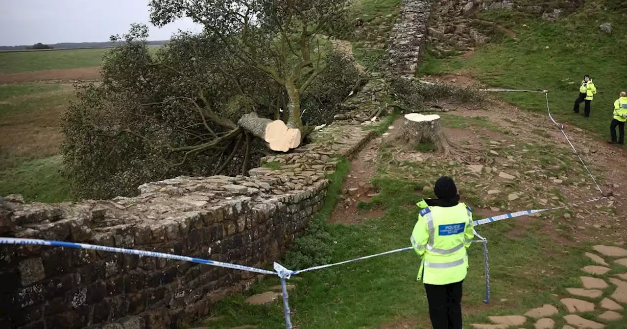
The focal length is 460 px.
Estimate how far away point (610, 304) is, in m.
5.975
